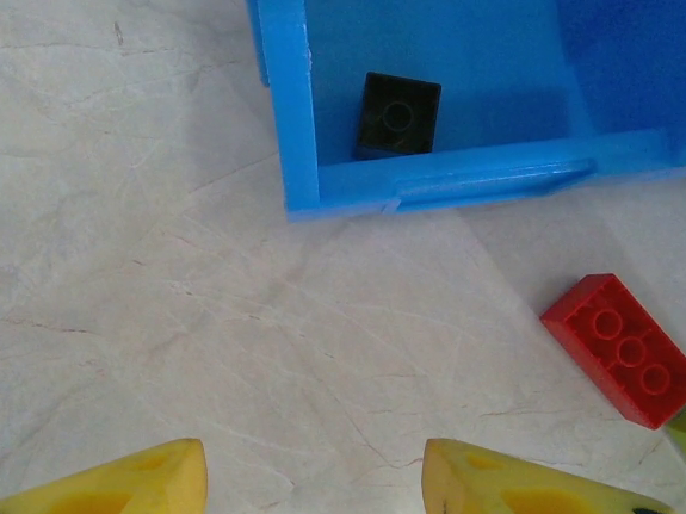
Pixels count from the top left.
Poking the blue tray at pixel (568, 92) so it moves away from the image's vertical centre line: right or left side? left
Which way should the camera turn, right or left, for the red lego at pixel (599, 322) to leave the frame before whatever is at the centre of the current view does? left
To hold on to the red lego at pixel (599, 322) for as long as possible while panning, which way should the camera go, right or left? right
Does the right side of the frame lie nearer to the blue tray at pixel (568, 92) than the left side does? yes
